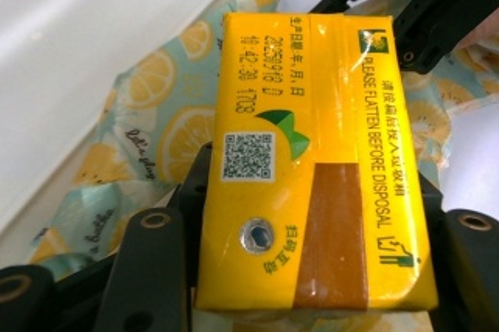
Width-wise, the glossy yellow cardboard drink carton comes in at 4.6 centimeters.
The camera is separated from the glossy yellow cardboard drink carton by 6.9 centimeters.
